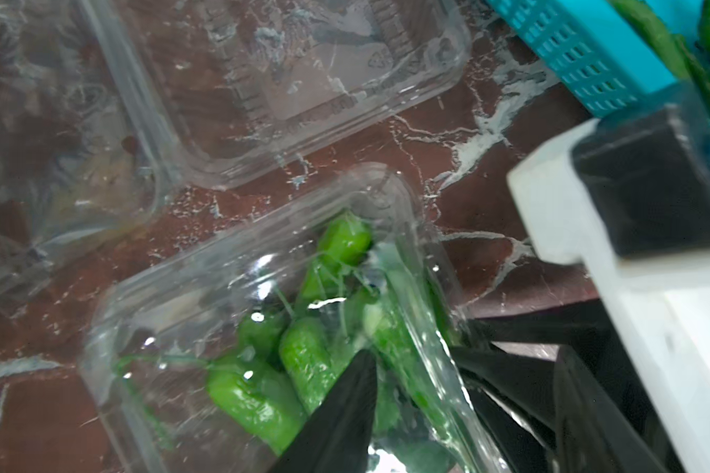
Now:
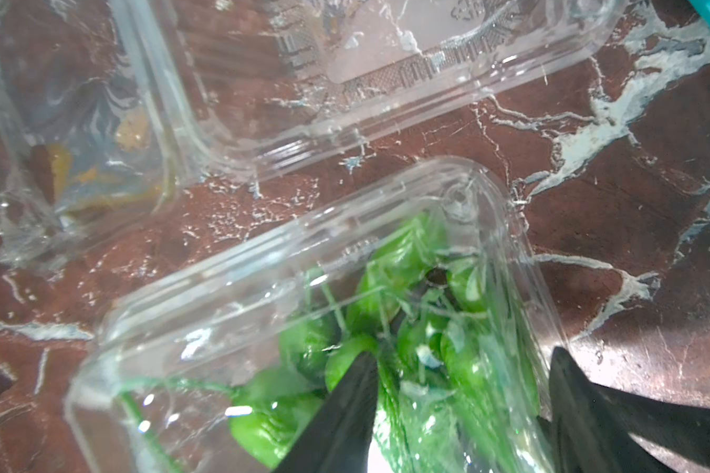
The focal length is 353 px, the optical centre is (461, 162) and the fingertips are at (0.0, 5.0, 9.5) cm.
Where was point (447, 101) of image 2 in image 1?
[363, 121]
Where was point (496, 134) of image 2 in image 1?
[409, 147]
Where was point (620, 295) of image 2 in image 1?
[512, 256]
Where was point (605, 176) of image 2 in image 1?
[491, 170]
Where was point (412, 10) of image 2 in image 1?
[338, 63]
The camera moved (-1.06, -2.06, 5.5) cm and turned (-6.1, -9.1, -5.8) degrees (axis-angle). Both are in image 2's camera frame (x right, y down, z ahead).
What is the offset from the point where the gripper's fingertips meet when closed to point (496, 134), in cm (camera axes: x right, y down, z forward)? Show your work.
In image 1: (409, 147)
Lens distortion: small
Corrected for the turn = (409, 147) rotated by (6.1, 9.1, 5.8) degrees = (469, 107)
Disparity in x = 469 - 496 = -27 px
Pixels from centre = 469 - 461 = 8 px
Depth = (focal length · move right - pixels from centre · move ahead) / disparity = (353 · (-1.06) - 8 · 5.5) / (-27) = (-374.18 - 44) / (-27) = -418.18 / (-27) = 15.5 cm
Right of the camera = (x - centre x) · depth / focal length = (496 - 461) · 15.5 / 353 = 1.5 cm
Down from the camera = (y - centre y) · depth / focal length = (134 - 162) · 15.5 / 353 = -1.2 cm
Offset = (right, down, depth) - fingertips = (1.5, -1.2, 15.5) - (0.0, 5.0, 9.5) = (1.5, -6.2, 6.0) cm
Is that point where the fingertips would close? no
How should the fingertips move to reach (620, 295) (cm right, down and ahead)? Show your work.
In image 1: (512, 256)
Lens distortion: small
Corrected for the turn = (512, 256) rotated by (6.1, 9.1, 5.8) degrees = (561, 227)
Disparity in y = 227 - 295 = -68 px
Pixels from centre = 227 - 162 = 65 px
Depth = (focal length · move down - pixels from centre · move ahead) / disparity = (353 · (-2.06) - 65 · 5.5) / (-68) = (-727.18 - 357.5) / (-68) = -1084.68 / (-68) = 16.0 cm
Right of the camera ≈ 7.2 cm
Down from the camera ≈ 5.6 cm
Offset = (right, down, depth) - fingertips = (7.2, 5.6, 16.0) - (0.0, 5.0, 9.5) = (7.2, 0.6, 6.5) cm
Is that point where the fingertips would close? no
